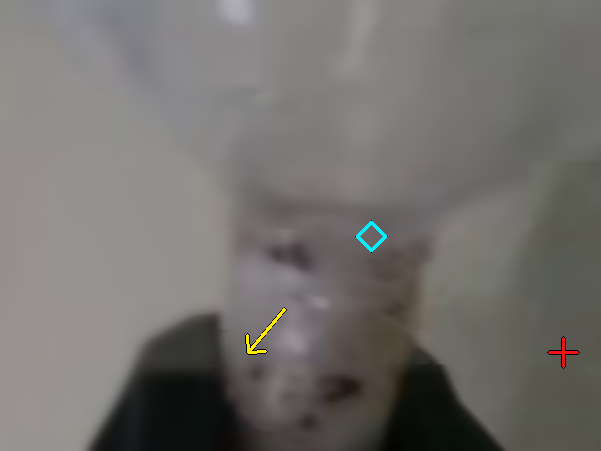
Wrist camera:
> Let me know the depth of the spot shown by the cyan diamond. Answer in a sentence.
In camera coordinates, the spot shown by the cyan diamond has a depth of 6.6 cm.
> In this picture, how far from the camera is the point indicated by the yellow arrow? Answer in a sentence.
The point indicated by the yellow arrow appears at a camera distance of 6.7 cm.
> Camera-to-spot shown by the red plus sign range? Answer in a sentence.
The distance between the camera and the spot shown by the red plus sign comes out to 11.0 cm.
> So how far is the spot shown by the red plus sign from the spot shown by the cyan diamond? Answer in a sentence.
The distance from the spot shown by the red plus sign to the spot shown by the cyan diamond is 5.4 cm.
